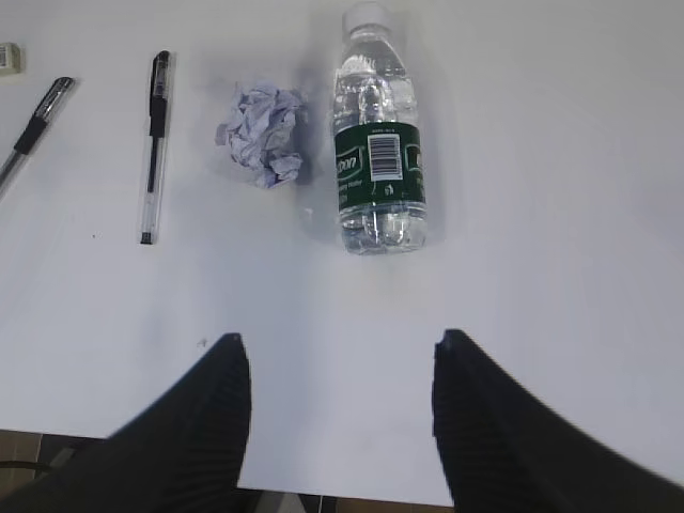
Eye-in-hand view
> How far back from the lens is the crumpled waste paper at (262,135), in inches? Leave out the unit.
13.7
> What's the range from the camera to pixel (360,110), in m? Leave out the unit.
0.356
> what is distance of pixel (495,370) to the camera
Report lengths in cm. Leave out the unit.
9.8
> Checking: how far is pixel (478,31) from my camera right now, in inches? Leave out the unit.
16.5
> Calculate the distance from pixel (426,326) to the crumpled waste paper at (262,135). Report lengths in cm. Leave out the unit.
18.1
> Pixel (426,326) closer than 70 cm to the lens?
yes
